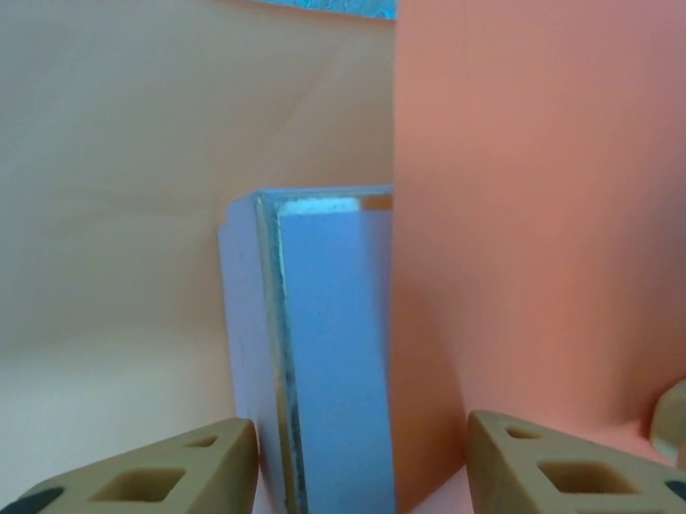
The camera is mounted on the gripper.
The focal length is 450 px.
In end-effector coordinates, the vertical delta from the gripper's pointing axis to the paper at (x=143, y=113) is 6 centimetres up.
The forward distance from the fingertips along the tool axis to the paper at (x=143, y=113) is 6 centimetres.
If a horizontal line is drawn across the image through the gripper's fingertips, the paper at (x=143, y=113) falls above it.
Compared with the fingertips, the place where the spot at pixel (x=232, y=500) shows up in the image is lower.
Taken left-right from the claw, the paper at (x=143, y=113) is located 6 centimetres to the left.
